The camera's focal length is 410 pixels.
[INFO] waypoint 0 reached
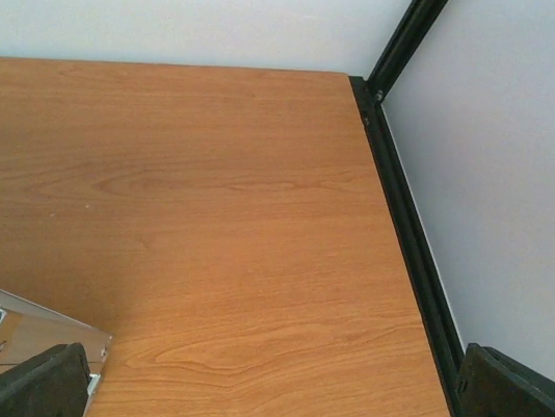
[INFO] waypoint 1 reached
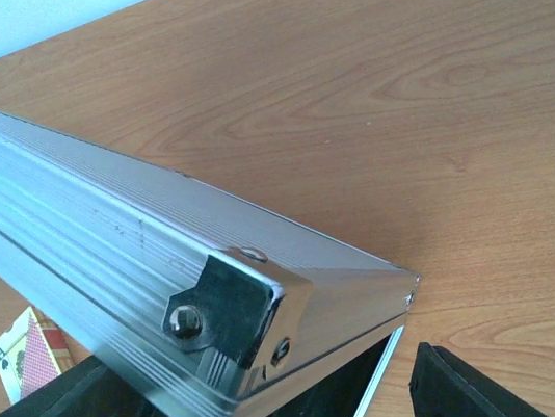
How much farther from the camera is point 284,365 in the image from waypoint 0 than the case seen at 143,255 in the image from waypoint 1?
32.2 cm
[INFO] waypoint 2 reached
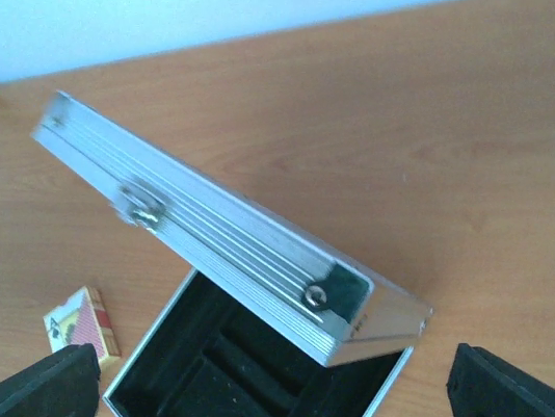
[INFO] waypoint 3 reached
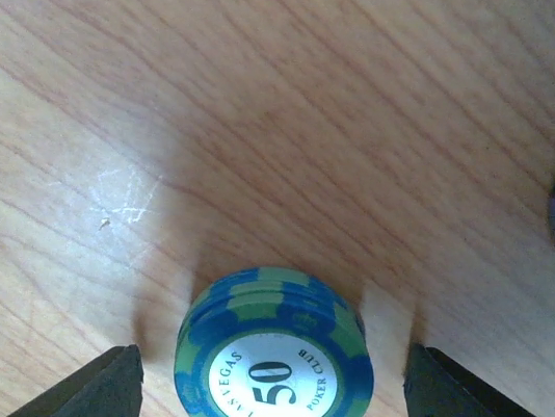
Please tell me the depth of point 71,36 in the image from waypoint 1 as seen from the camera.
52.0 cm
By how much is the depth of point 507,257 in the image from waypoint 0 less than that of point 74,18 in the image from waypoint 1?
7.0 cm
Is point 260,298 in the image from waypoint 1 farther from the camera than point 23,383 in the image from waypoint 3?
No
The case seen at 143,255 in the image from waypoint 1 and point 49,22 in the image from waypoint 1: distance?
57.1 cm
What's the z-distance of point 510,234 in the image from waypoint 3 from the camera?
8.4 cm
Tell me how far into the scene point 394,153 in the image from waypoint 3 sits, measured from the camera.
8.0 cm
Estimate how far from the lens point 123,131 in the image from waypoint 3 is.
8.0 cm
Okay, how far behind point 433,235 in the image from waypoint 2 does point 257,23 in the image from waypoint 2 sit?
17.1 cm
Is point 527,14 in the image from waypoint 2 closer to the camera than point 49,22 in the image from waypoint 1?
Yes
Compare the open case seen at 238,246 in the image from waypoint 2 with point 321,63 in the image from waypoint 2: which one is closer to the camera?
The open case seen at 238,246 in the image from waypoint 2
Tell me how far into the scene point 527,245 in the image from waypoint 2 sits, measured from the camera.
33.4 cm
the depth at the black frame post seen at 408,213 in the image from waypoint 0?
58.7 cm
